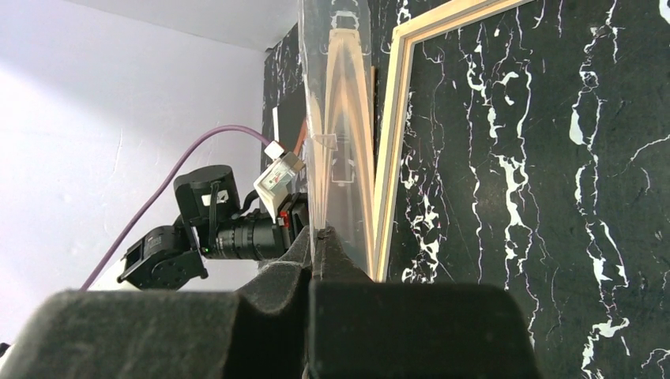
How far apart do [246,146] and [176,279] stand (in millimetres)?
556

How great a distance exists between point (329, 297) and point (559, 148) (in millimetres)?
286

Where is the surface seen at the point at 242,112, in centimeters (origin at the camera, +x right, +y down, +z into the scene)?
(-24.8, -21.4, 90.8)

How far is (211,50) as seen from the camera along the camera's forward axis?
87.8 centimetres

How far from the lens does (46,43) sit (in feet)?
2.330

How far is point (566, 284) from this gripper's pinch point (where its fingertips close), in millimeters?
209

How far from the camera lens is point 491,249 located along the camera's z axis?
11.98 inches

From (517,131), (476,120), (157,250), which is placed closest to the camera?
(517,131)

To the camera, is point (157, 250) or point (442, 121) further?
point (157, 250)

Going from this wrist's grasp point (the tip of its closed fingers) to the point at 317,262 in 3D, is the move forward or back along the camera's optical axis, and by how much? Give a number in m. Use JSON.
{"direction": "back", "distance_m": 0.050}

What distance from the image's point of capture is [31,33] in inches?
27.53

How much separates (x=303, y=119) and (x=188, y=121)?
0.347 meters

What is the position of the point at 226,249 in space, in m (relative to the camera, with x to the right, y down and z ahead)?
(-0.130, 0.067, 0.406)

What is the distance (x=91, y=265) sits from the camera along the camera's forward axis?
727mm

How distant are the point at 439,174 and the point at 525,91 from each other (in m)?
0.113

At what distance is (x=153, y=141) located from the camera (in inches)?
31.48

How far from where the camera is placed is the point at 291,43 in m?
0.765

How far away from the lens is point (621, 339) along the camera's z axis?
0.720 feet

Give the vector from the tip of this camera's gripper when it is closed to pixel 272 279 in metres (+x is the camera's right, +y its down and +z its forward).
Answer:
(-0.008, 0.004, -0.064)

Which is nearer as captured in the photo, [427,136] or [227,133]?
[427,136]

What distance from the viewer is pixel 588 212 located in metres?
0.239

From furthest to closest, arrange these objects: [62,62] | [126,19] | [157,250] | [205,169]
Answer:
1. [126,19]
2. [62,62]
3. [205,169]
4. [157,250]

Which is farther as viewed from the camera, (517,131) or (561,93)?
(517,131)

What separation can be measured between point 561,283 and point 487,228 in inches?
2.87

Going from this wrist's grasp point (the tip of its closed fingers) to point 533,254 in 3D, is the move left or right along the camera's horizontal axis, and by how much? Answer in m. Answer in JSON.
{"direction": "right", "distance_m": 0.166}

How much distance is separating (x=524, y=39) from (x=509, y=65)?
23 millimetres

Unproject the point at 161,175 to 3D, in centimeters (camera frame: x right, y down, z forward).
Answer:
(-41.0, -4.1, 80.4)
